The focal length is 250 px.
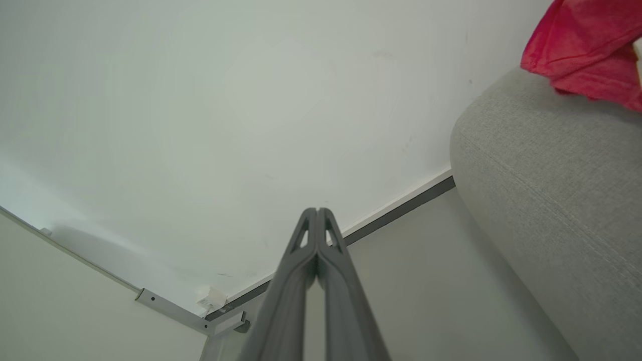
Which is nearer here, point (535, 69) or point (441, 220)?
point (535, 69)

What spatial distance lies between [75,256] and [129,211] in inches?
7.94

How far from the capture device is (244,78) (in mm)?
573

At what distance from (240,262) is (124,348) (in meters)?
0.422

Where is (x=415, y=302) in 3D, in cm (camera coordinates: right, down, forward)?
(23.1, 24.5, 58.3)

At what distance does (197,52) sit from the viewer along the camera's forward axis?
54.2 cm

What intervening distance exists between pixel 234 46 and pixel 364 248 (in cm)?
67.0

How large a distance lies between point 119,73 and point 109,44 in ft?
0.204

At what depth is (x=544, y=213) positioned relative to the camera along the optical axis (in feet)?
0.729

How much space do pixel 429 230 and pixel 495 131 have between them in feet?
1.434

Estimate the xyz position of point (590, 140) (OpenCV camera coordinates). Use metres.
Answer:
(0.239, -0.053, 0.201)

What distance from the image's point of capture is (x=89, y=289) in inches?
28.51

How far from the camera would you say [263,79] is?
0.573 m

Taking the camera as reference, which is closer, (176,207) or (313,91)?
(313,91)

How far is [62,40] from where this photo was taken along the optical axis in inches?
20.50

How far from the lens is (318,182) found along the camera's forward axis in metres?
0.731

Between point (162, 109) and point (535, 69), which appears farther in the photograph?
point (162, 109)

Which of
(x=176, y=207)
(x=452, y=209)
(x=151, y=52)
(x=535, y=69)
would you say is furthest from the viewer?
(x=176, y=207)

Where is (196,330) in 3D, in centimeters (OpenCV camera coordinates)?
(-46.7, 49.2, 91.5)

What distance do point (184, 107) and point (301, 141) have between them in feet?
0.997

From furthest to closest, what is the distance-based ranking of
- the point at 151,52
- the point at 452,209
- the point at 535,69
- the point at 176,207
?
the point at 176,207, the point at 452,209, the point at 151,52, the point at 535,69

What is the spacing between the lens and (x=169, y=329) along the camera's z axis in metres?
0.844

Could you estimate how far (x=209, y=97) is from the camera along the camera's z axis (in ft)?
1.962
